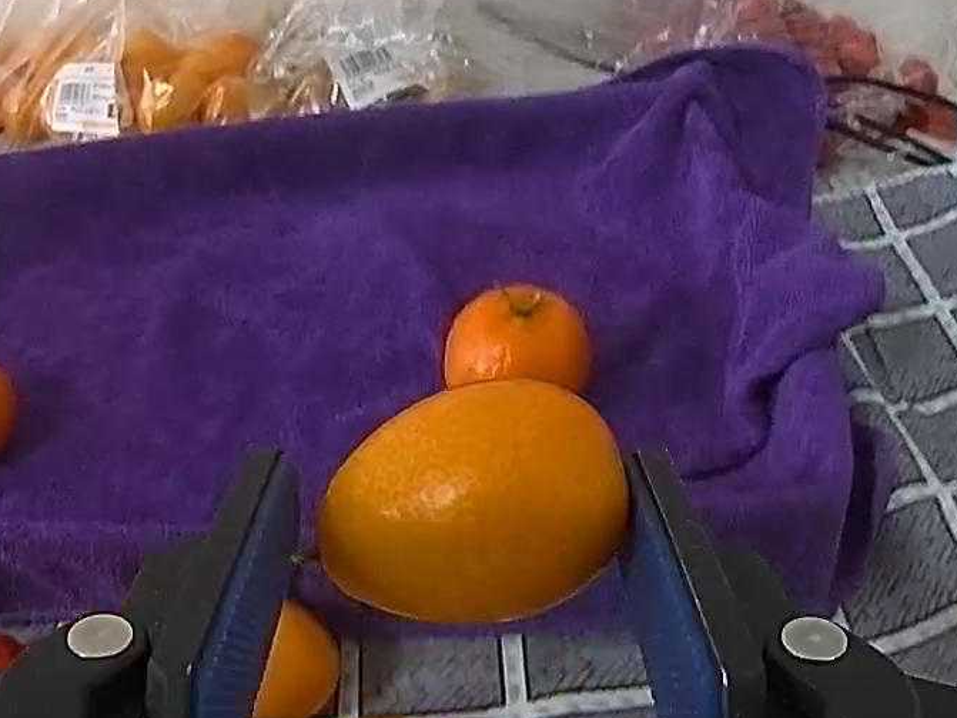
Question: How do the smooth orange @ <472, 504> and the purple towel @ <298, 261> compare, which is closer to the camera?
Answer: Out of the smooth orange @ <472, 504> and the purple towel @ <298, 261>, closest to the camera is the smooth orange.

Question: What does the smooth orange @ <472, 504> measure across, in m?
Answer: To fit around the smooth orange @ <472, 504>, the fingers should spread 0.040 meters.

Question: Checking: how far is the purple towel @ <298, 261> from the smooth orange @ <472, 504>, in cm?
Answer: The estimated distance from the smooth orange @ <472, 504> to the purple towel @ <298, 261> is 24.2 centimeters.

